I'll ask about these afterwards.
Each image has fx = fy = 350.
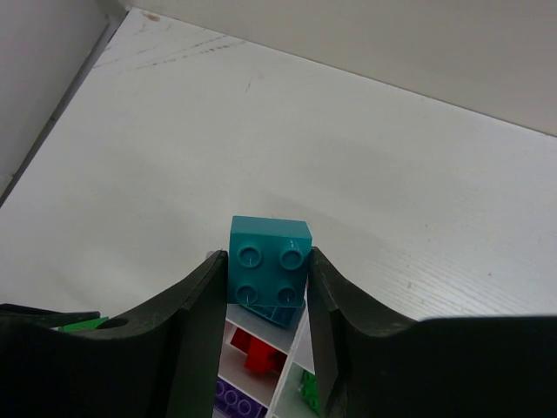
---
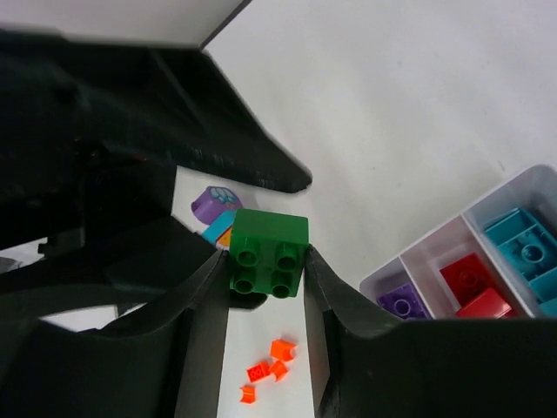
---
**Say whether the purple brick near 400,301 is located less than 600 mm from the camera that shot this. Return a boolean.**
True

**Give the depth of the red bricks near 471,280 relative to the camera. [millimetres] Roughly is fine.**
271 mm or so.

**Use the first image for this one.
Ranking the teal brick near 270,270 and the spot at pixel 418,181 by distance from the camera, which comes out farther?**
The spot at pixel 418,181 is the more distant one.

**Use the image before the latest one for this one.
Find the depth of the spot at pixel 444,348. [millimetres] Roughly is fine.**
About 32 mm.

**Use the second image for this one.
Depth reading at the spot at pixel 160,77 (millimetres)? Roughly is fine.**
Close to 132 mm.

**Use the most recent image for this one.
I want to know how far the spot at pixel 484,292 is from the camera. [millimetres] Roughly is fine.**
It's roughly 239 mm from the lens.

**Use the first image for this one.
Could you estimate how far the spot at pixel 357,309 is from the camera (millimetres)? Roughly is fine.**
About 81 mm.

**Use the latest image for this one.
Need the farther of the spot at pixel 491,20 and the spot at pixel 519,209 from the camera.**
the spot at pixel 491,20

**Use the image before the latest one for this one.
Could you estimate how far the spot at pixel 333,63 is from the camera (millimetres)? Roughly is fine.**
I'd estimate 435 mm.

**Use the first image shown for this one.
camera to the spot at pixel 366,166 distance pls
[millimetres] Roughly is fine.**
401 mm, roughly.

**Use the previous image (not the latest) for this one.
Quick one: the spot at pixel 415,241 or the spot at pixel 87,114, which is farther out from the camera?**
I think the spot at pixel 87,114.

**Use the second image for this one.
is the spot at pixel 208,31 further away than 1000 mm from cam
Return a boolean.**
False

